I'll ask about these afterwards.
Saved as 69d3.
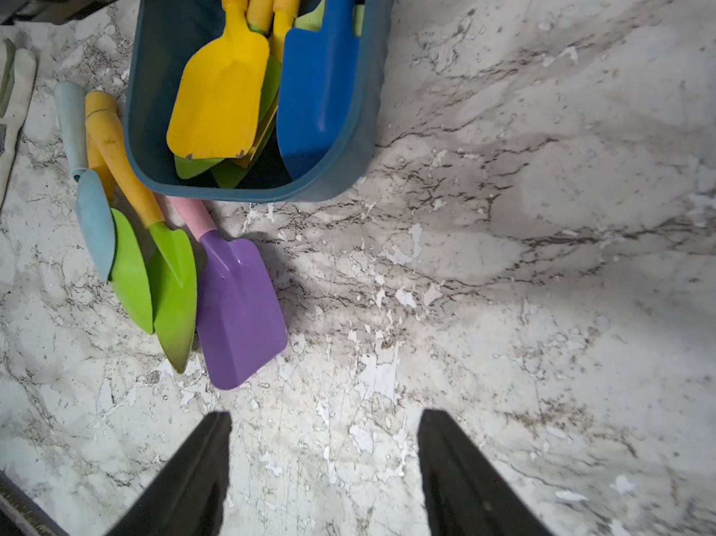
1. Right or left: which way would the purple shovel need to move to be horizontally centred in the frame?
right
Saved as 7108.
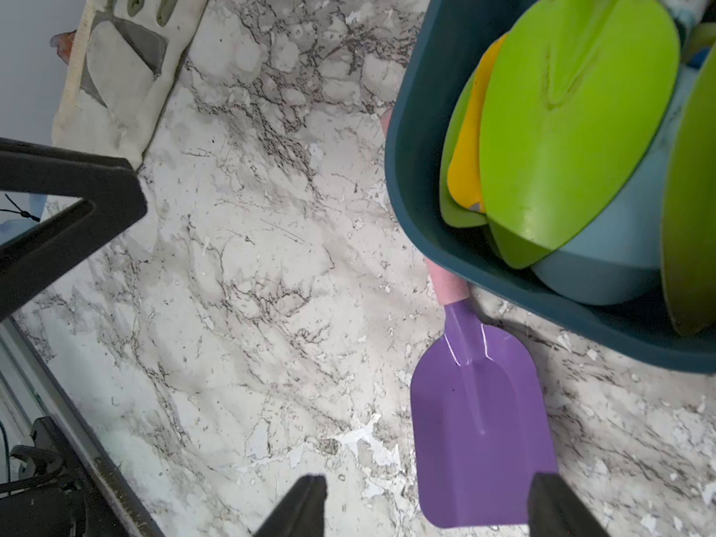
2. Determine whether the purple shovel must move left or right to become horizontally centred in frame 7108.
left
